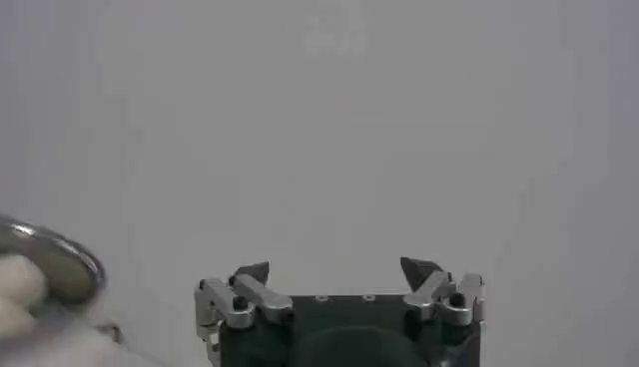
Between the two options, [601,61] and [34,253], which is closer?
[34,253]

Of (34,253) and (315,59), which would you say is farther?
(315,59)

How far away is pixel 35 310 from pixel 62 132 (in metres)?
0.406

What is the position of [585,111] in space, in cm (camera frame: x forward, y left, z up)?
(52.5, -43.1, 12.6)

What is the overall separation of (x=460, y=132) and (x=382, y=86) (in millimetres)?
153

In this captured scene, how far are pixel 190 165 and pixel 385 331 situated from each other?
1.840 feet

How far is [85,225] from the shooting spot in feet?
2.018

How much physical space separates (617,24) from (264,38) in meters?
0.587

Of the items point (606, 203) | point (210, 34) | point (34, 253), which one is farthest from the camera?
point (210, 34)

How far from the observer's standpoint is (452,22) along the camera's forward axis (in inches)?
21.50

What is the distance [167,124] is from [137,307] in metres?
0.344

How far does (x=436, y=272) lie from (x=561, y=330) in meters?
0.518

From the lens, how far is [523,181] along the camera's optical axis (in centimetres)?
53.1

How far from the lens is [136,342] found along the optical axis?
588 millimetres

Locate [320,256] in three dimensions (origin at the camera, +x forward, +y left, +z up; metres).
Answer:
(0.564, 0.002, -0.118)

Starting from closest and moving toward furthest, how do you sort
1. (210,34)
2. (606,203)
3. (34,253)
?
(34,253) → (606,203) → (210,34)

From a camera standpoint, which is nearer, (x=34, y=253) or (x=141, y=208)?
(x=34, y=253)

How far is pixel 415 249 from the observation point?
1.789 feet

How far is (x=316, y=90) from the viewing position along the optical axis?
0.577 meters

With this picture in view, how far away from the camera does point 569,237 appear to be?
0.518 meters

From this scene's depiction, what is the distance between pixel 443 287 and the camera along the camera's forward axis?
14.2 cm

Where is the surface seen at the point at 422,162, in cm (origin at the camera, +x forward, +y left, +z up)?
(55.2, -17.1, 4.4)

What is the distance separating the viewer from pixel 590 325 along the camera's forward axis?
50.8 centimetres
